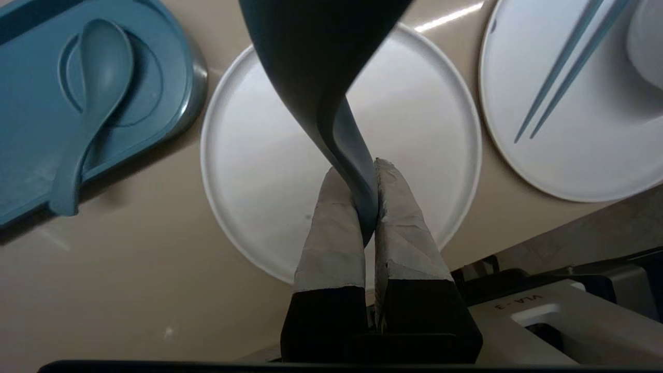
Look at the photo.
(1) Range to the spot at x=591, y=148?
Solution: 30.3 cm
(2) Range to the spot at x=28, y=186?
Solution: 25.6 cm
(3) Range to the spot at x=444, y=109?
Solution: 29.0 cm
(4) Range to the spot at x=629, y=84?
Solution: 29.1 cm
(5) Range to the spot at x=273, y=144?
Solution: 28.4 cm
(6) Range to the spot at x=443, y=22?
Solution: 27.5 cm
